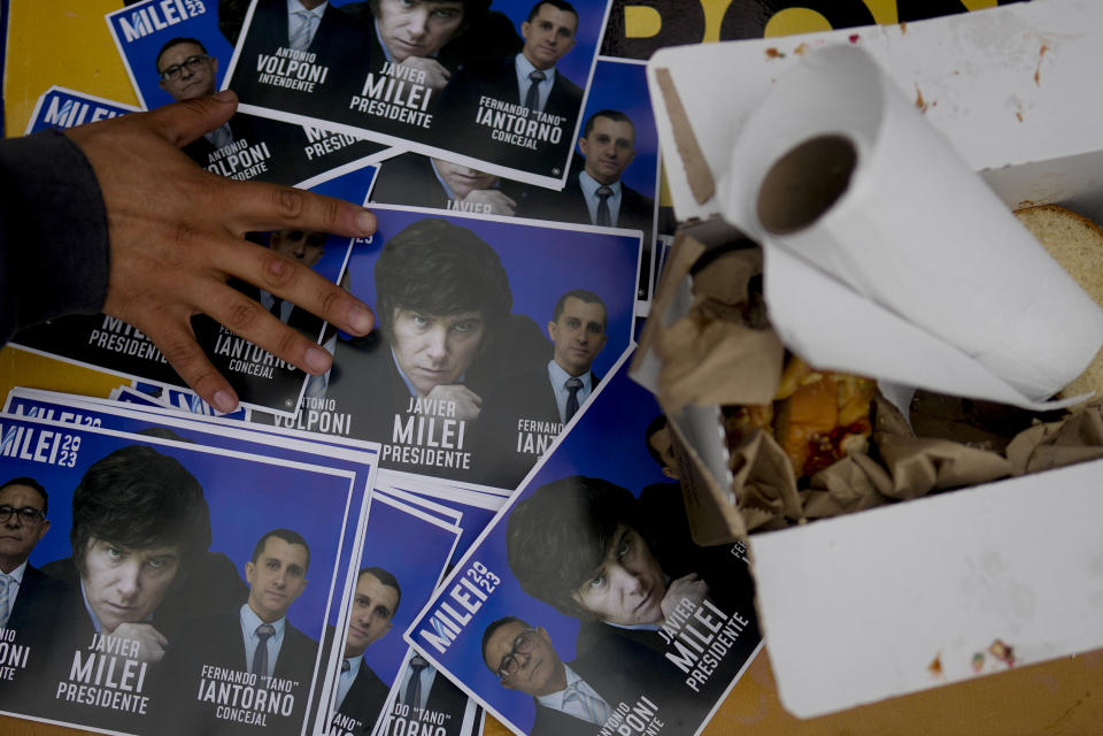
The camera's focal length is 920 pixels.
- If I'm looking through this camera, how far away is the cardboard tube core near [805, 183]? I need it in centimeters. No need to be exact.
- 33cm
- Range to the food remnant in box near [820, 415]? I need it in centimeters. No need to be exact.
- 39cm
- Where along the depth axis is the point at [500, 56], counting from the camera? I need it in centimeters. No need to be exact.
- 54cm
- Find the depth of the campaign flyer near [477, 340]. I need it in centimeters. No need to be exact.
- 52cm
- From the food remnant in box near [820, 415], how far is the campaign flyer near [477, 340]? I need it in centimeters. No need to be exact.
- 21cm
